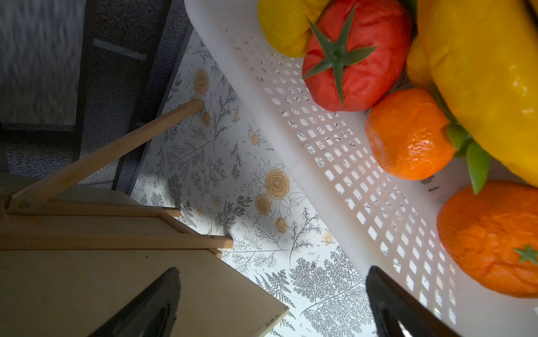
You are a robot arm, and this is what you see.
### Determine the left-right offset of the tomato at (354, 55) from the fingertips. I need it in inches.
right by 2.0

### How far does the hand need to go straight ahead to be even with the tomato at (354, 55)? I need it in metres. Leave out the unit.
0.076

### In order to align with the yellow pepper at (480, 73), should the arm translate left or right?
right

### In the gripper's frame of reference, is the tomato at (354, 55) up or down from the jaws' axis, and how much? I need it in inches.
up by 3.8

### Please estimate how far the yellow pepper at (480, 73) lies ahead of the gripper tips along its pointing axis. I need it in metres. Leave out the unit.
0.033

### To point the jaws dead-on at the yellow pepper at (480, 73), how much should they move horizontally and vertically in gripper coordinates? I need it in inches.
right by 3.7, up by 3.4

